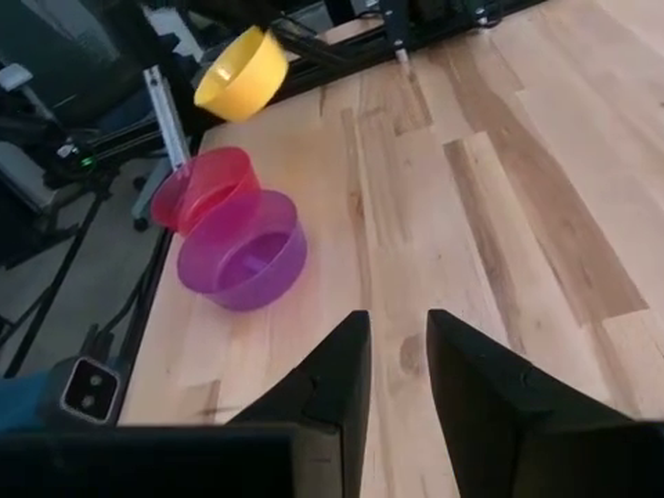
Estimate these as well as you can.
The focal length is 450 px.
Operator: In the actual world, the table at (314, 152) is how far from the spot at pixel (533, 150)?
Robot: approx. 248 millimetres
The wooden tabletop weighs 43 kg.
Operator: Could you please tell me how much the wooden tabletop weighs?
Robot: 43 kg
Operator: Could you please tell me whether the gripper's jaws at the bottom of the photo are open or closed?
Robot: The gripper's jaws are open, with a gap between them.
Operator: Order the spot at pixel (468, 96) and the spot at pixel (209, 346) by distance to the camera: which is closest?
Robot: the spot at pixel (209, 346)
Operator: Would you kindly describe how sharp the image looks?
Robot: The image looks somewhat soft and lacks fine detail.
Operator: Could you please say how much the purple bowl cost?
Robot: I'm sorry, but the photo can't tell me what the purple bowl cost.
